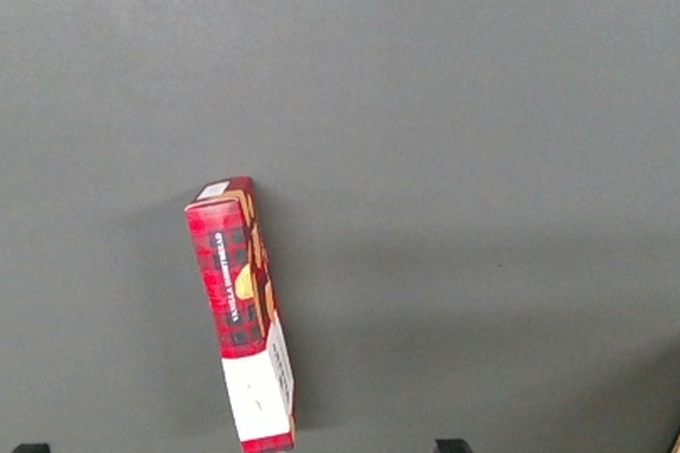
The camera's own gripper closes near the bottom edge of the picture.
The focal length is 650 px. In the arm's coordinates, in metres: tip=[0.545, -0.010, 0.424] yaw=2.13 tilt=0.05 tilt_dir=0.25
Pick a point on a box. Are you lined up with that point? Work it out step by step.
Box: pixel (224, 227)
Going straight down, the gripper lands at: (277, 194)
Offset right in the image: about -0.037 m
Offset up in the image: about -0.009 m
Image right, in the arm's axes = (cos(yaw), sin(yaw)) = (cos(2.13), sin(2.13)) = (-0.531, 0.848)
Image up, in the arm's axes = (-sin(yaw), cos(yaw)) = (-0.848, -0.531)
Move = offset right * image right + offset up * image up = -0.037 * (-0.531, 0.848) + (-0.009) * (-0.848, -0.531) = (0.027, -0.027) m
Goal = tip + move = (0.545, -0.010) + (0.027, -0.027) = (0.572, -0.037) m
Length of the move = sqrt(0.027^2 + (-0.027)^2) = 0.038 m
Lined up (within 0.02 m)? 0.038 >= 0.02, so no
